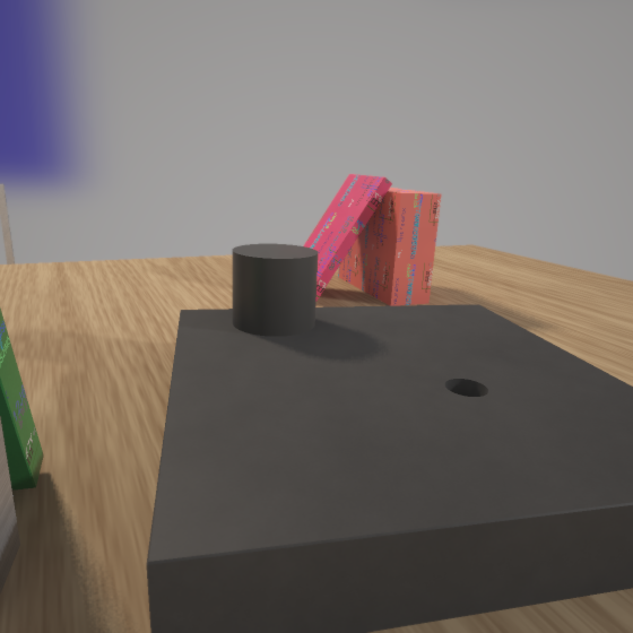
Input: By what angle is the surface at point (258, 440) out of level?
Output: 0°.
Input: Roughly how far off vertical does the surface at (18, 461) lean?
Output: 19°.
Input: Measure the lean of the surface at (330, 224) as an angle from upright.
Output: 33°.
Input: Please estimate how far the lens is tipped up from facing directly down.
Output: 73°.
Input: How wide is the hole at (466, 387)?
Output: 20 millimeters.
